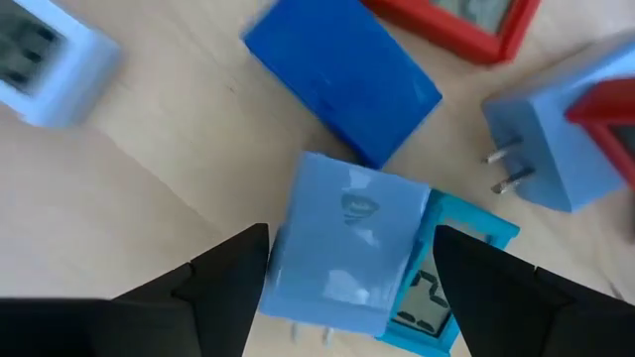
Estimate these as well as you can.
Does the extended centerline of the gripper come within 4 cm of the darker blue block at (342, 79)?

no

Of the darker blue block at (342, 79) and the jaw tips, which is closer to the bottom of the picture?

the jaw tips

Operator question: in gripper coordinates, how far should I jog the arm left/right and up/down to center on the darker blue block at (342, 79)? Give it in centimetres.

left: 0.3 cm / up: 5.1 cm

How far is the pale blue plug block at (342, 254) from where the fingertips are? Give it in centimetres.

around 1.1 cm

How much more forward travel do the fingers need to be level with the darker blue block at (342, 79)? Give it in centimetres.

around 1.3 cm

